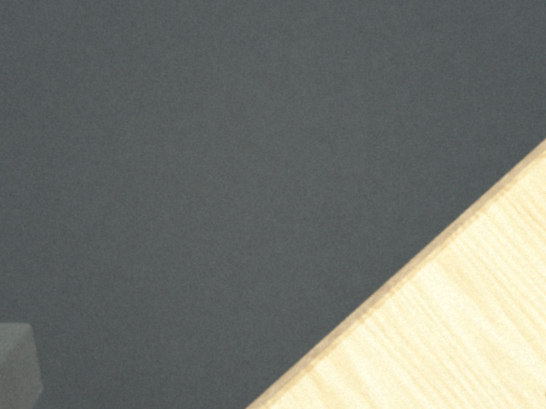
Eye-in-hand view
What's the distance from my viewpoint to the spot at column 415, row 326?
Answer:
It's about 21.5 centimeters away.
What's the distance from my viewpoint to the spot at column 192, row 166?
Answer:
It's about 114.3 centimeters away.
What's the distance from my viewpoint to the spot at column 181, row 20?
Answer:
It's about 120.9 centimeters away.
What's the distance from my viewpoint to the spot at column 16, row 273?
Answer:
It's about 107.7 centimeters away.
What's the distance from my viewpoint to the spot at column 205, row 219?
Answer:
It's about 112.2 centimeters away.
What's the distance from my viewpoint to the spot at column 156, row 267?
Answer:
It's about 109.6 centimeters away.
